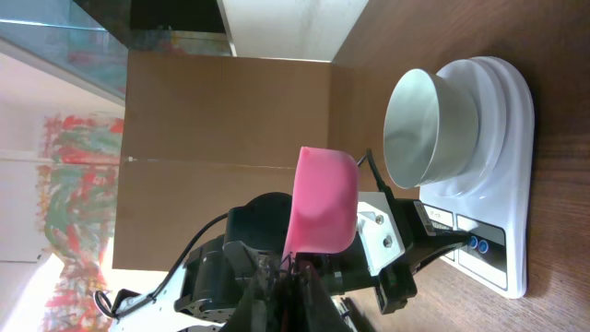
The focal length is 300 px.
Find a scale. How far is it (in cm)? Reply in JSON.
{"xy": [476, 203], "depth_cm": 28.8}
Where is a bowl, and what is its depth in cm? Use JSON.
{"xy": [427, 124], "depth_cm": 34.6}
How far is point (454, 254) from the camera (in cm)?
32.7
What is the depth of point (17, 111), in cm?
250.1
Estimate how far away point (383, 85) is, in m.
0.607
